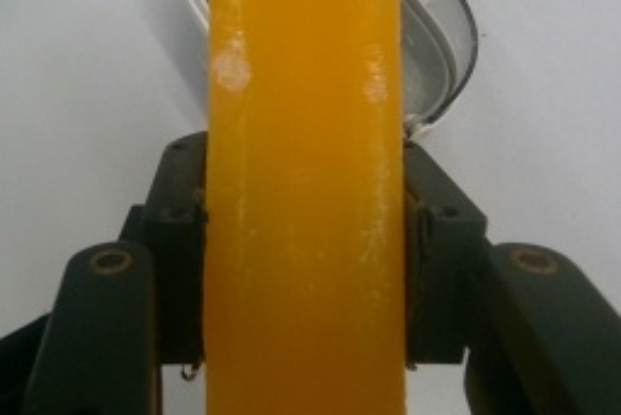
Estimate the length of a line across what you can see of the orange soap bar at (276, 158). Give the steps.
True span ≈ 3.0 cm
Opposite edges: (207, 158), (401, 158)
Span in pixels = 401 − 207 = 194 px
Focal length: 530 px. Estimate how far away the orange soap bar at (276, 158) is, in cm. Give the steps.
Depth = focal length × true span / span in pixels = 530 × 3.0 / 194 = 8.2 cm
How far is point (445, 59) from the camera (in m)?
0.202
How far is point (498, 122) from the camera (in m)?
0.243
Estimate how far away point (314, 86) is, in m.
0.083
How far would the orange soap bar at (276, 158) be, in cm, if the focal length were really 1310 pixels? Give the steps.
Depth = focal length × true span / span in pixels = 1310 × 3.0 / 194 = 20.3 cm
